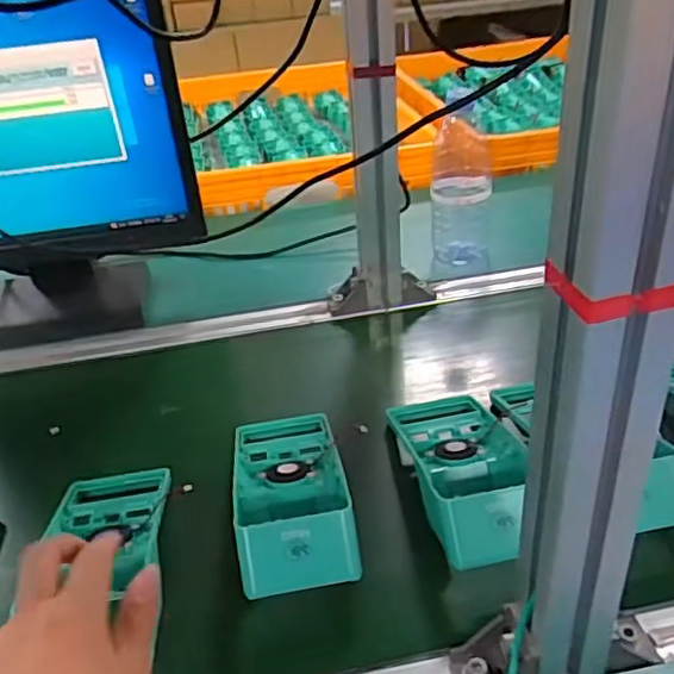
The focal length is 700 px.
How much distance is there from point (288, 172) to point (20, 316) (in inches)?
16.63

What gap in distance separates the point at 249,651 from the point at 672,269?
13.53 inches

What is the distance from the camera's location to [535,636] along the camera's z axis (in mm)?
384

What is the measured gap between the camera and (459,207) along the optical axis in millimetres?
833

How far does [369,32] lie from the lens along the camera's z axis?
632 millimetres

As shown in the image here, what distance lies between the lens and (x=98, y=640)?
1.188ft

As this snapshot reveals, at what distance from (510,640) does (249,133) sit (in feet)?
4.09

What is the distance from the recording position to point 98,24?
2.201ft

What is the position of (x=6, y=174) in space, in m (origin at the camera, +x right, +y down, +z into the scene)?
(-0.353, -0.174, 0.752)

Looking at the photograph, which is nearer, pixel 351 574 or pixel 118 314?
pixel 351 574

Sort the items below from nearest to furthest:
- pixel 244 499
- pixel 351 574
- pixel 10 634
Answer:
pixel 10 634 → pixel 351 574 → pixel 244 499

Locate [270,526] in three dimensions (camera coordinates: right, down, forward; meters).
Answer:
(-0.043, 0.124, 0.458)

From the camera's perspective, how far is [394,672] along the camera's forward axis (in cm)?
42.5

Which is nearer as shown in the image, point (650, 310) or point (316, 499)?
point (650, 310)

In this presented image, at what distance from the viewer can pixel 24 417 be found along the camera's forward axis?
0.81 m

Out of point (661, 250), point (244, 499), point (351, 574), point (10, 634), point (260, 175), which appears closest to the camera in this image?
point (661, 250)

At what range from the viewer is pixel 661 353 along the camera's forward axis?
0.28 meters

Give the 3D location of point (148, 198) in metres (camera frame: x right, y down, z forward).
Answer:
(-0.209, -0.154, 0.781)

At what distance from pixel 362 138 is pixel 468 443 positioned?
313mm

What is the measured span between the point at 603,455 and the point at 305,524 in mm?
217

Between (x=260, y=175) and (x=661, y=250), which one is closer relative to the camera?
(x=661, y=250)

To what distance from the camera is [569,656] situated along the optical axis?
0.39 m

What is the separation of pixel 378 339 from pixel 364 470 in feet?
0.82
